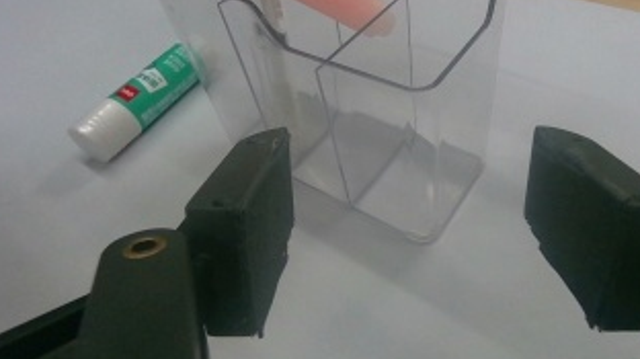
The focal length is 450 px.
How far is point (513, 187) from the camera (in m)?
0.21
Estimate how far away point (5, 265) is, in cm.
20.9
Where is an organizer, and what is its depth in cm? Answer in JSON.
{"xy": [378, 97], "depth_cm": 14.1}
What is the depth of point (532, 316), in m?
0.17
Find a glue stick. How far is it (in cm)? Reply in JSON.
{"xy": [150, 91], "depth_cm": 25.6}
